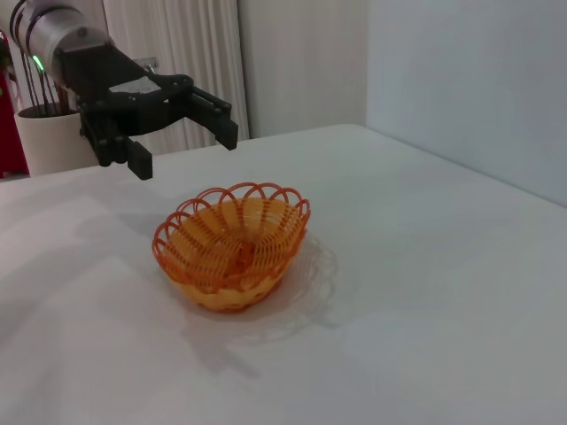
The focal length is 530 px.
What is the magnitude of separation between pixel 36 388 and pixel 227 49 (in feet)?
4.943

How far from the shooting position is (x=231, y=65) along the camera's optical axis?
1741 millimetres

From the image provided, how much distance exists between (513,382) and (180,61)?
154.5cm

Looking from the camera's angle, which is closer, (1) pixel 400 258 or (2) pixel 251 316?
(2) pixel 251 316

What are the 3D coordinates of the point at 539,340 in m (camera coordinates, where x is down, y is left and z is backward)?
(0.085, -0.168, -0.364)

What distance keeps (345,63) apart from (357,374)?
902 mm

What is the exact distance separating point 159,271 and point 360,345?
203mm

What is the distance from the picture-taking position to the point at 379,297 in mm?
421

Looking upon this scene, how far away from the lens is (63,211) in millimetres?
625

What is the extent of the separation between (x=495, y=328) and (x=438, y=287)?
0.061 m

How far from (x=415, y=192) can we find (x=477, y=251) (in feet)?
0.479

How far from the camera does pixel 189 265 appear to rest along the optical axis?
1.472 feet

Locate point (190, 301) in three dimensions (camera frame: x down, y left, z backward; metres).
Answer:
(0.071, 0.079, -0.433)

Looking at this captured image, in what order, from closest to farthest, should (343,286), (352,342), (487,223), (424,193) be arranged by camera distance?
(352,342)
(343,286)
(487,223)
(424,193)

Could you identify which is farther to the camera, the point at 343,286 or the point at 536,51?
the point at 536,51

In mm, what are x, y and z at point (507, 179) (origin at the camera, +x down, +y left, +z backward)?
(-39, -250, -621)

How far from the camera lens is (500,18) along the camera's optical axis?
1.918 feet

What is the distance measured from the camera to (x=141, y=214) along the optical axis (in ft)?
1.971

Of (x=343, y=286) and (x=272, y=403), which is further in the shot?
(x=343, y=286)

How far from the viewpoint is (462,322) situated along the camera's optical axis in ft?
1.268

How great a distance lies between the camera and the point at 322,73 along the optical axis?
4.097 feet

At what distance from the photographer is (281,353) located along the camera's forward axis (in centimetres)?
36.6

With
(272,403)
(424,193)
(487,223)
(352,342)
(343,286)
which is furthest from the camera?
(424,193)
